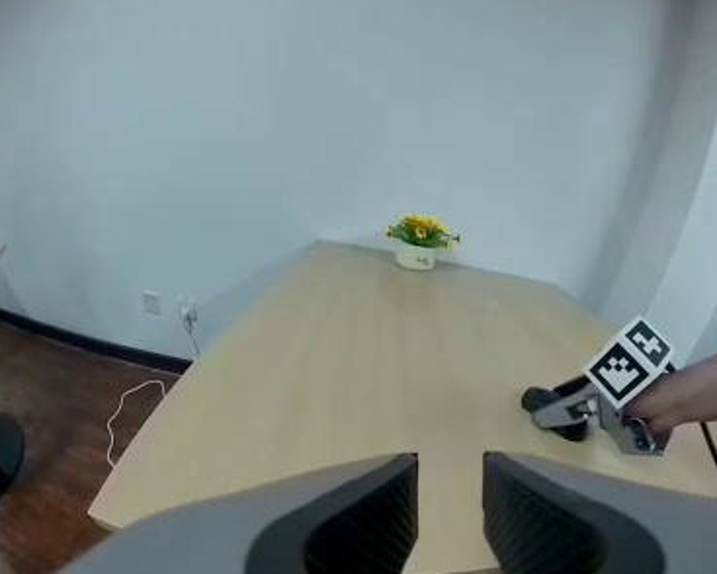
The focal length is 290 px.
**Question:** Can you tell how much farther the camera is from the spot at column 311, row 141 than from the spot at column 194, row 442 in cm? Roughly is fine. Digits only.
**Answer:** 71

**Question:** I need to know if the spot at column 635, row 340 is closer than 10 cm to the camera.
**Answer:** No.

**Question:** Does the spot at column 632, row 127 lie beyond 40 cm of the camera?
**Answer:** Yes.

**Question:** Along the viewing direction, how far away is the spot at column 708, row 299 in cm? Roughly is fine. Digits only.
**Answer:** 74

